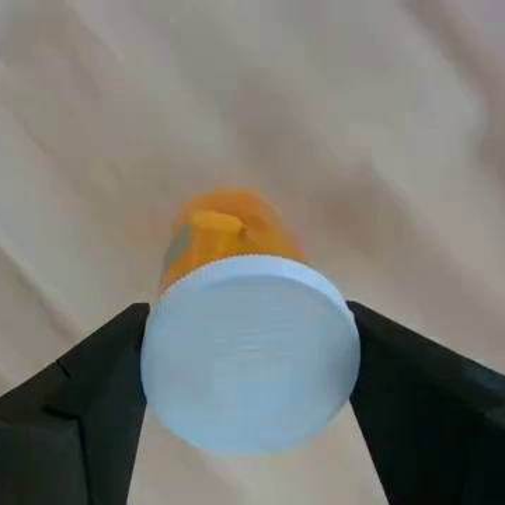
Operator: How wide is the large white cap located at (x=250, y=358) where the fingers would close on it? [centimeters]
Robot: The large white cap located at (x=250, y=358): about 4.1cm.
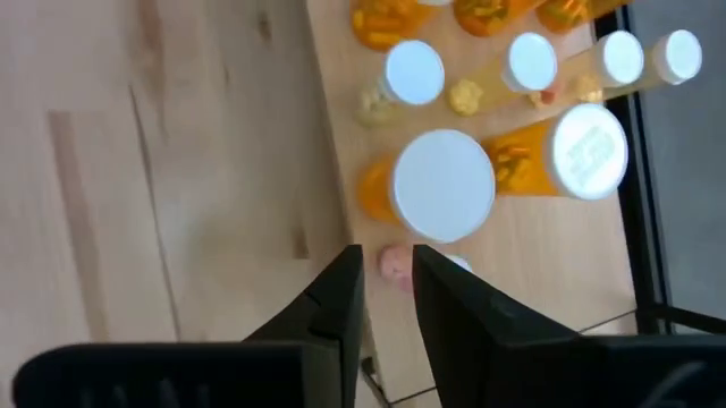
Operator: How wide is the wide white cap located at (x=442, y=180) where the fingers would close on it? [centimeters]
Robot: The wide white cap located at (x=442, y=180): about 4.3cm.
